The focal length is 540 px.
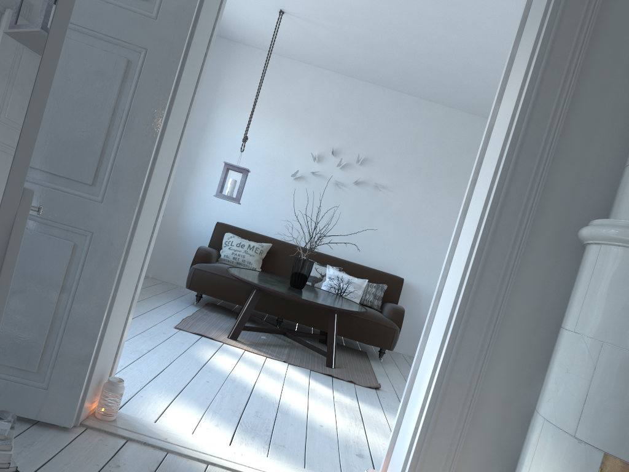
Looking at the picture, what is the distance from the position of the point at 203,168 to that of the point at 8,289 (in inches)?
189

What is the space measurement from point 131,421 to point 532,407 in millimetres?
1659

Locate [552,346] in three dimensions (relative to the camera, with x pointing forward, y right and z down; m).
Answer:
(2.17, 0.95, 0.40)

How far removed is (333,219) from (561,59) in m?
4.13

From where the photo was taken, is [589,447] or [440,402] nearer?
[589,447]

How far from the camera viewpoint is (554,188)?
2.15 metres

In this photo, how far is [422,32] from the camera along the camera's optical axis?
4393 millimetres

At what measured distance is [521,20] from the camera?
2395mm

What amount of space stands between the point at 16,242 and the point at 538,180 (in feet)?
5.89

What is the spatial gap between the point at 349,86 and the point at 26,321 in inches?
188

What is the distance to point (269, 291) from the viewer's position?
427cm

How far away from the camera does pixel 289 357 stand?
4346 millimetres

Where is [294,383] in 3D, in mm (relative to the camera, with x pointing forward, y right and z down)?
(3702, -136, 932)

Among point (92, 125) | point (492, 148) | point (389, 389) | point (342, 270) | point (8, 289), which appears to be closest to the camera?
point (8, 289)

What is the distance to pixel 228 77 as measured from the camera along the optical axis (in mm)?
6111

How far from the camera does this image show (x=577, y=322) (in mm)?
1854

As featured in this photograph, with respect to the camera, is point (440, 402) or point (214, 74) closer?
point (440, 402)

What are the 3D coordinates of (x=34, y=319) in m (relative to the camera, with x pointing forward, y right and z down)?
(2.05, -1.05, 0.28)

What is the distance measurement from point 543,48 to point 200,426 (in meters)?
2.18

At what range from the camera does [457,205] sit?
6.13m

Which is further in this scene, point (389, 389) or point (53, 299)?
point (389, 389)

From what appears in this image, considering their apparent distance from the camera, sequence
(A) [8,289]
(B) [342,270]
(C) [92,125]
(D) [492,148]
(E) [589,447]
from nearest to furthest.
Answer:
(A) [8,289] < (E) [589,447] < (C) [92,125] < (D) [492,148] < (B) [342,270]

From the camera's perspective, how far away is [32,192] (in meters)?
1.49
